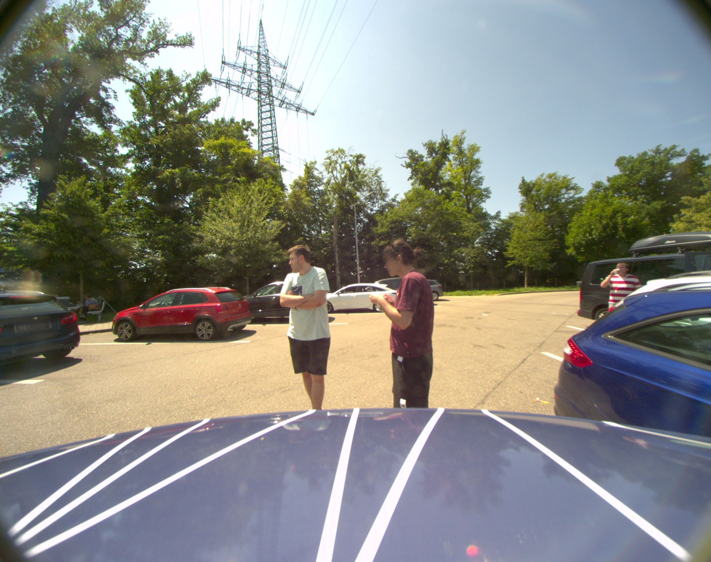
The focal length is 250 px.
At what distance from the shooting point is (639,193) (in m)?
45.5

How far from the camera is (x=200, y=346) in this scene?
6.80 metres

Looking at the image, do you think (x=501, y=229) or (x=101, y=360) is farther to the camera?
(x=501, y=229)

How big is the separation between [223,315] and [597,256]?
3439 cm

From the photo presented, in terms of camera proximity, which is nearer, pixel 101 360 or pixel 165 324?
pixel 101 360

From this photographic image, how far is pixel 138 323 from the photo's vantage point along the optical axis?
7.05 metres

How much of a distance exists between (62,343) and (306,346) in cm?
627

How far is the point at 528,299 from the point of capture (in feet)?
57.1

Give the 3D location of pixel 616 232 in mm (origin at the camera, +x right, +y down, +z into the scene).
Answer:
(24434, -4808, 23527)

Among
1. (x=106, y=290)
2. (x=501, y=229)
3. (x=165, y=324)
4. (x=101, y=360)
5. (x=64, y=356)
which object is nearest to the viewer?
(x=64, y=356)

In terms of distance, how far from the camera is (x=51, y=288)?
1589 cm

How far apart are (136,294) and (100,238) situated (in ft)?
24.6

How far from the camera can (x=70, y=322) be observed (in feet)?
17.7

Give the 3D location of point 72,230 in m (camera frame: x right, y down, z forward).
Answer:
(-12.96, -2.41, 11.37)

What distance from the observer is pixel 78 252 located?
11916mm

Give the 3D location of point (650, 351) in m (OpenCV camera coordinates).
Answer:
(1.68, 0.39, 1.43)

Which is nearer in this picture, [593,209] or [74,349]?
[74,349]

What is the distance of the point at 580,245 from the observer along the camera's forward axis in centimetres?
2558

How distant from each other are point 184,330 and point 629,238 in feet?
116

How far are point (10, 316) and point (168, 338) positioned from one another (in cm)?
298

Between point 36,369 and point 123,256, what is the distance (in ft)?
33.8

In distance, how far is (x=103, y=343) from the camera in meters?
7.57

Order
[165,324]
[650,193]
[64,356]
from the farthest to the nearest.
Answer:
[650,193]
[165,324]
[64,356]
